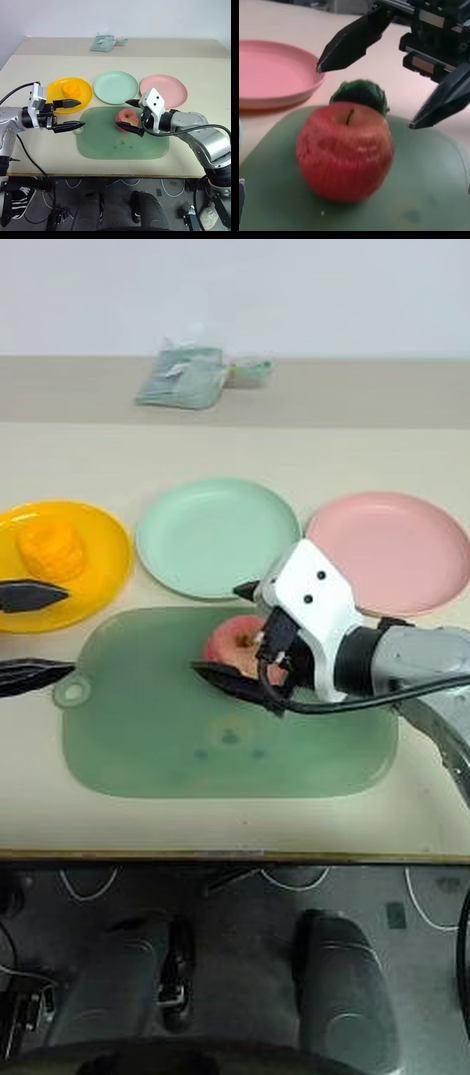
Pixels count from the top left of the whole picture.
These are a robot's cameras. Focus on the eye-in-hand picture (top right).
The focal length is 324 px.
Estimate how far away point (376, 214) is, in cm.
25.6
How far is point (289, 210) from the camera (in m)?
0.251
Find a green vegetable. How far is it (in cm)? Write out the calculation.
Position in the image: (360, 93)
Opposite edges: (338, 88), (387, 100)
Apparent size = √((387 - 338)² + (100 - 88)²) = 50 px
Physical size ≈ 4.8 cm
Depth = focal length × physical size / apparent size = 324 × 4.8 / 50 = 31.1 cm
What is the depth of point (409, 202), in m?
0.269
